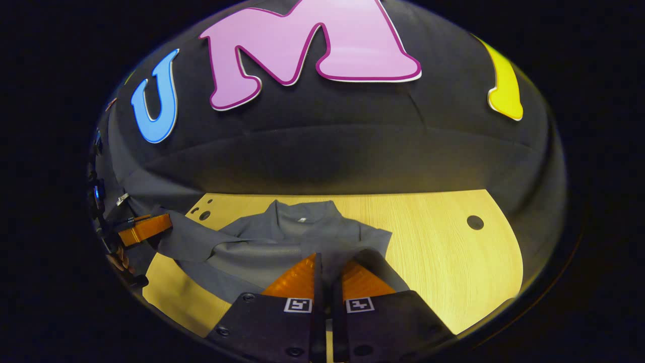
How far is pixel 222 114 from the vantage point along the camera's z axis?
240mm

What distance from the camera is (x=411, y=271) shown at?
0.23m

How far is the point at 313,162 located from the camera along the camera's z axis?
341 millimetres

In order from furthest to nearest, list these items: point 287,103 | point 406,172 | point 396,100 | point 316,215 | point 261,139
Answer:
point 316,215 → point 406,172 → point 261,139 → point 287,103 → point 396,100

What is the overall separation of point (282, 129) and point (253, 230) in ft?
0.95

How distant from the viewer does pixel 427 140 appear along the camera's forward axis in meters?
0.25

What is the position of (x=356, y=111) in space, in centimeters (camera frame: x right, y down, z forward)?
(5.2, -13.4, 22.9)

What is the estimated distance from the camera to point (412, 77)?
0.518ft

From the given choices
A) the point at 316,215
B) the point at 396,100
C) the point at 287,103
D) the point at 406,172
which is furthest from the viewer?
the point at 316,215

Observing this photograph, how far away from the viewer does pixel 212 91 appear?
0.19m

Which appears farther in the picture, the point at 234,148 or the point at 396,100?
the point at 234,148

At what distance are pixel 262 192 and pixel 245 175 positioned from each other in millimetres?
99

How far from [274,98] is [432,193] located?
0.46 meters

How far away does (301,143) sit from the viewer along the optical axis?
30.0 centimetres

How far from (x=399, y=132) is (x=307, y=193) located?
12.13 inches

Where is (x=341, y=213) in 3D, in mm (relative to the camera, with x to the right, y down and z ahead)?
(44, 78, 398)

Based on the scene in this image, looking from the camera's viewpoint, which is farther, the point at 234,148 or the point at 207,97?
the point at 234,148

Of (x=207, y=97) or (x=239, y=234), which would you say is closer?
(x=207, y=97)

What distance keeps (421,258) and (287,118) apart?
387 millimetres

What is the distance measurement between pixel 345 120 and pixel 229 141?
9.96 inches

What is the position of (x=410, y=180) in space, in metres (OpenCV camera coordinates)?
(0.213, -0.015, 0.355)

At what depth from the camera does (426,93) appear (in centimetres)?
17.3

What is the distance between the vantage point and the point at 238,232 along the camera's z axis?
0.37 m
